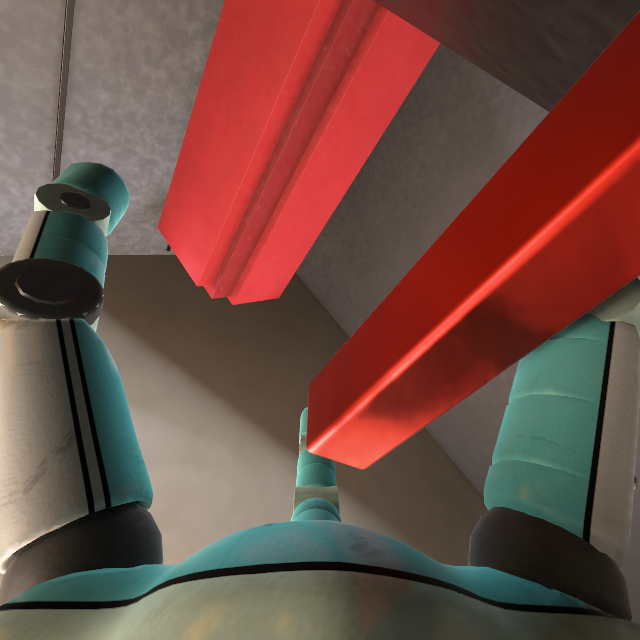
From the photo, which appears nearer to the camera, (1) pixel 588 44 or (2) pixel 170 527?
(1) pixel 588 44

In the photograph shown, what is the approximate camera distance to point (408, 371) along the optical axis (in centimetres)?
6.6

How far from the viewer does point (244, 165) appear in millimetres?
1560

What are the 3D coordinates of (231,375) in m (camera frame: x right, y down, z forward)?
(-0.734, 0.460, 2.730)

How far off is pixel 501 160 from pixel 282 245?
6.984 feet

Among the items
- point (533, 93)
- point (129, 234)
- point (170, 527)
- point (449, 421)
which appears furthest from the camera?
point (449, 421)

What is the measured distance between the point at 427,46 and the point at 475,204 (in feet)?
6.496

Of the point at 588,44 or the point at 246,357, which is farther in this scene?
the point at 246,357

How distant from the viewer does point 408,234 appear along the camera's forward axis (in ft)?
11.133

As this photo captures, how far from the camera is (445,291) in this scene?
0.062 meters

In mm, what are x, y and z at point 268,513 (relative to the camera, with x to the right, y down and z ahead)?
(-334, 1256, 2138)

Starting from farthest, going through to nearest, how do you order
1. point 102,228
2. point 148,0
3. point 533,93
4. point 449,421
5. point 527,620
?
point 449,421 → point 148,0 → point 533,93 → point 102,228 → point 527,620

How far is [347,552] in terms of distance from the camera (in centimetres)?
2.8

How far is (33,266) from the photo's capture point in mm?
66

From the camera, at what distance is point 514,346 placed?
0.061 meters

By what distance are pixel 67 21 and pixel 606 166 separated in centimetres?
196.2

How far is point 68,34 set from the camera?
1.304m

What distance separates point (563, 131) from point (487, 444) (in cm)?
377.7

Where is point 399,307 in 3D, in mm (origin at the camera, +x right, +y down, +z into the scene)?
(18, -3, 74)

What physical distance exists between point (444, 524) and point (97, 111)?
370.5 cm

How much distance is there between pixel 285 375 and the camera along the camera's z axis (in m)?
3.051

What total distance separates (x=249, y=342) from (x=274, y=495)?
135.1 cm

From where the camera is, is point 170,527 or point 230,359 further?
point 230,359
